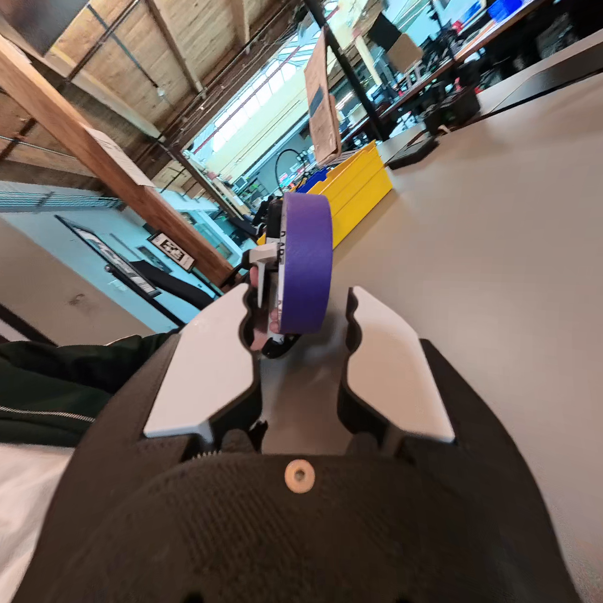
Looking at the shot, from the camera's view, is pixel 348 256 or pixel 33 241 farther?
pixel 33 241

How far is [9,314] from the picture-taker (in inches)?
24.59

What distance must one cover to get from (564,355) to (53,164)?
536.3cm

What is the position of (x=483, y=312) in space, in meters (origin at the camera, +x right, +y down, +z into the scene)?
(0.134, 0.008, 0.186)

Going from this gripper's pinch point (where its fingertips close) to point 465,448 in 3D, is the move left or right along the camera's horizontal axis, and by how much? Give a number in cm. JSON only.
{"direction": "right", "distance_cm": 3.9}

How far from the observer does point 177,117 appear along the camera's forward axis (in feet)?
16.018

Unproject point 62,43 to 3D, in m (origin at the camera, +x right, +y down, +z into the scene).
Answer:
(-2.529, -2.722, 2.672)

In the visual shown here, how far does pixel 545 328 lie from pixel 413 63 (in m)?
2.975

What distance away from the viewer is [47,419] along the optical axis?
0.892ft

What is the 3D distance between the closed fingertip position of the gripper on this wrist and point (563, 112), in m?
0.425

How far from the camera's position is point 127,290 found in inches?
162.57

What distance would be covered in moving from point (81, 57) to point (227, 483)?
15.788ft

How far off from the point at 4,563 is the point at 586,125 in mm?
639

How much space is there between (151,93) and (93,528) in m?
6.117

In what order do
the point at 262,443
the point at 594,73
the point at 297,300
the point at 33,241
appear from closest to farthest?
the point at 297,300 < the point at 262,443 < the point at 594,73 < the point at 33,241

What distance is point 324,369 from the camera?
0.865 ft

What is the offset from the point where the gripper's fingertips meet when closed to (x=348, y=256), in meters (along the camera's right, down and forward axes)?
(0.083, -0.072, 0.300)

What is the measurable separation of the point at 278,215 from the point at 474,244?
0.224 m

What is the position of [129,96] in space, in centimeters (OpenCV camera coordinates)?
(-273.5, -325.4, 401.7)

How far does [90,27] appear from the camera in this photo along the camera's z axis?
9.057ft

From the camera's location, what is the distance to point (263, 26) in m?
4.516

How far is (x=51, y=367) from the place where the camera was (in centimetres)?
35.4

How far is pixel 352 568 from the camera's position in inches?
1.57

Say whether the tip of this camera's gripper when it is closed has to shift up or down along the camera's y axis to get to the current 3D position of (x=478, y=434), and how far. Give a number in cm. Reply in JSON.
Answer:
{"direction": "down", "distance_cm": 4.0}

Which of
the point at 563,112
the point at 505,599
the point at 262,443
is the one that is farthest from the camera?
the point at 563,112

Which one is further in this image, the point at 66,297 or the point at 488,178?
the point at 66,297

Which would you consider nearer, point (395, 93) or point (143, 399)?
point (143, 399)
